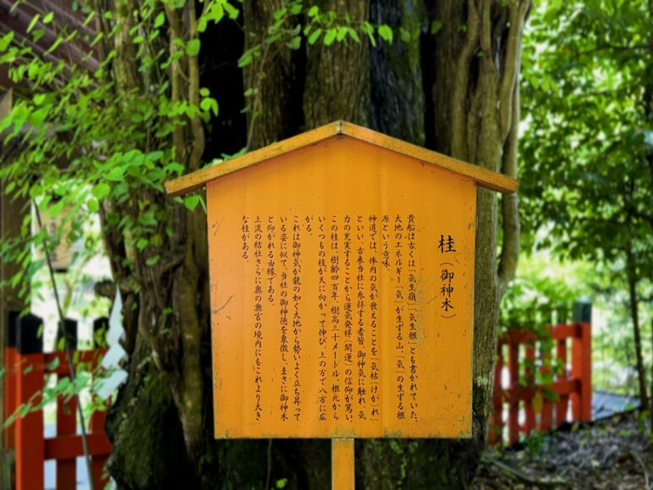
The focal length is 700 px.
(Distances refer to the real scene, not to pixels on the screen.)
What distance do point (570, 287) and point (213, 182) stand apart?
26.2ft

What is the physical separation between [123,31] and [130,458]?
2.17 meters

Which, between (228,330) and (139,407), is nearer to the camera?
(228,330)

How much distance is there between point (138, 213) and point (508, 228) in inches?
76.9

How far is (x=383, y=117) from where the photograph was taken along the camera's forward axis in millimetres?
3486

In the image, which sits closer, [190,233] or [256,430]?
[256,430]

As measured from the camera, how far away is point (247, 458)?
3.54 m

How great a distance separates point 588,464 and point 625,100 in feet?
9.20

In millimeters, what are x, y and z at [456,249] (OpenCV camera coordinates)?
(409, 15, 2222)

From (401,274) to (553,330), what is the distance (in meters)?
4.53

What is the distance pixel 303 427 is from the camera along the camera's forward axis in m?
2.24

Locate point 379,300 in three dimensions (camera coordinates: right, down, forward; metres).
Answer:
(0.17, 0.18, 2.22)

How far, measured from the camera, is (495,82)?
359 cm

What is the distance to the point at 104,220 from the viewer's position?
3.67 m

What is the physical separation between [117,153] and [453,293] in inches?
56.3

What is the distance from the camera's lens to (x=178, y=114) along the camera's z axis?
3.23 metres

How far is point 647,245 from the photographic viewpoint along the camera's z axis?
5793mm

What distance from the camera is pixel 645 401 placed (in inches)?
242

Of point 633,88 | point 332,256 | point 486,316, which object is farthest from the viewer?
point 633,88

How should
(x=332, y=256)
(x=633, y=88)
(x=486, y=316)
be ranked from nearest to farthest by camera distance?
(x=332, y=256), (x=486, y=316), (x=633, y=88)

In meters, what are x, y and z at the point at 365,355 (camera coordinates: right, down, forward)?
(0.12, 0.35, 2.22)

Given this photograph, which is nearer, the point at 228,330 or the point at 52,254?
the point at 228,330

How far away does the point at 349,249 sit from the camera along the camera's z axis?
2.22 meters
